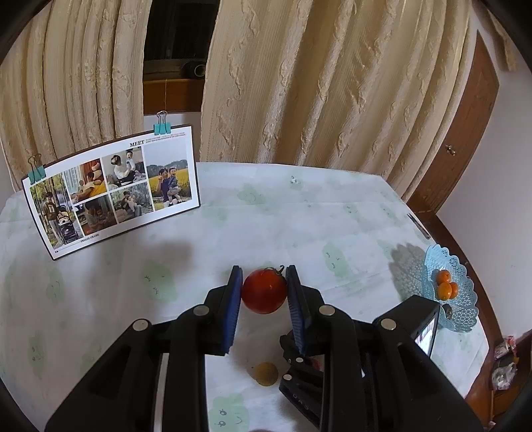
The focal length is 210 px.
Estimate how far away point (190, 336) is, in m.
0.061
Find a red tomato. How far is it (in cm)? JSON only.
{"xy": [265, 285], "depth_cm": 11.1}
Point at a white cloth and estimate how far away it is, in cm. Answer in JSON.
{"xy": [351, 242], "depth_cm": 36.1}
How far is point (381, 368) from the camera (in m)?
0.046
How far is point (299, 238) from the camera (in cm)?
34.1
